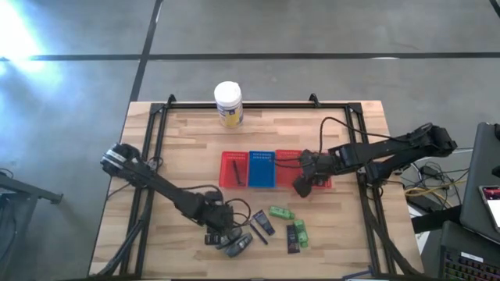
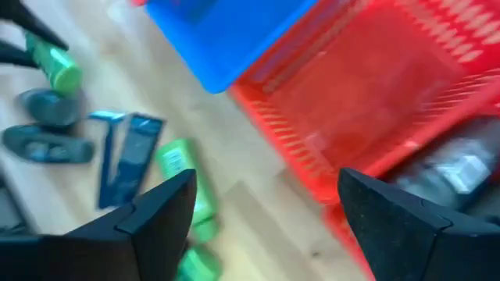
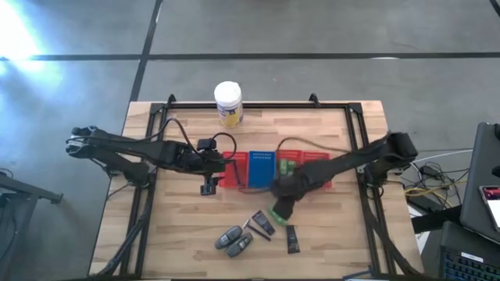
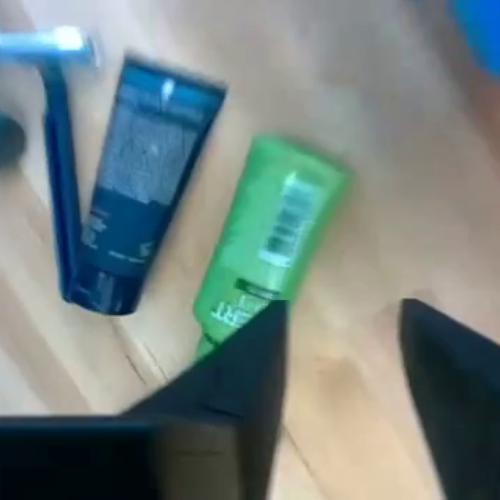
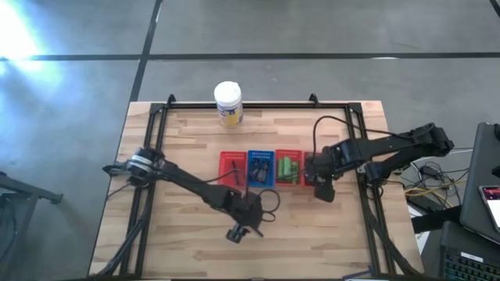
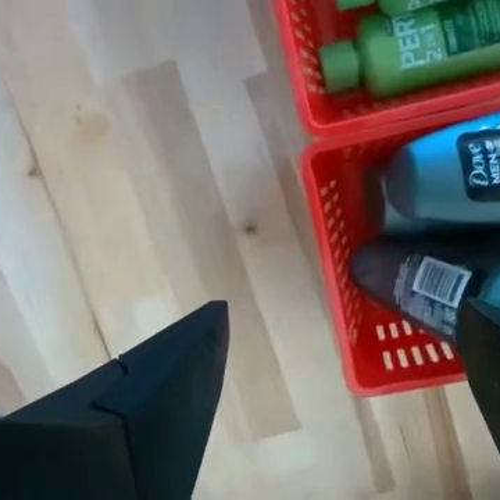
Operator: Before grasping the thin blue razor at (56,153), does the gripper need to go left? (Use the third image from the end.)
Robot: Yes
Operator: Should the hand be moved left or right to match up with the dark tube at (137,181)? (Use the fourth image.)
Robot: Left, I think.
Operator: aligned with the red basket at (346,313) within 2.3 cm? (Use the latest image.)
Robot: No
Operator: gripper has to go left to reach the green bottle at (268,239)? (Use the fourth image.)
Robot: Yes
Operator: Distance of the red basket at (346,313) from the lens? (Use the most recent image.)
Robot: 20.1 cm or so.
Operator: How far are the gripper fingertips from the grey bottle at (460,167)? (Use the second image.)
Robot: I'd put it at 13.6 cm.
